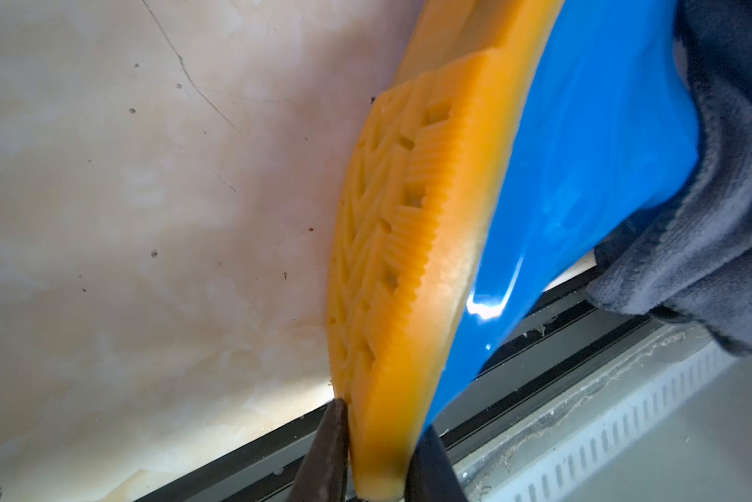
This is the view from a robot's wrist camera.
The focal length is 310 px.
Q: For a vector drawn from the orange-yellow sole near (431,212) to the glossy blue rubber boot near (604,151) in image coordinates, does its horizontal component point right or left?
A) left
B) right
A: B
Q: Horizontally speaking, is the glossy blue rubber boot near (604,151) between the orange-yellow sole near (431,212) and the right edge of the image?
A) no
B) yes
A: B
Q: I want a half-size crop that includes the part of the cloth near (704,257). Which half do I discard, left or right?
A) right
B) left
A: B
